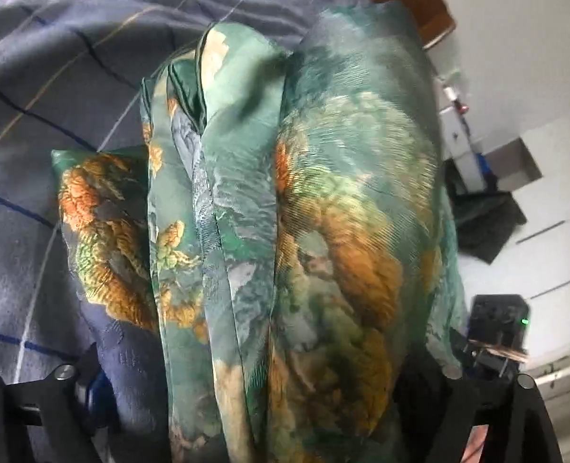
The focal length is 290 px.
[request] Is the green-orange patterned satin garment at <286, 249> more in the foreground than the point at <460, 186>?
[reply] Yes.
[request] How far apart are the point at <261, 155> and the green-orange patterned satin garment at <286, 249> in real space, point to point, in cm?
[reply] 3.3 centimeters.
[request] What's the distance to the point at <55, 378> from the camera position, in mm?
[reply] 60 millimeters.
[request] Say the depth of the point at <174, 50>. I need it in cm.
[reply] 17.6 centimeters.
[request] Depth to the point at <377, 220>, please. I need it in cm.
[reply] 6.2 centimeters.
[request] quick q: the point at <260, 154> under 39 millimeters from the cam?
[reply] No.
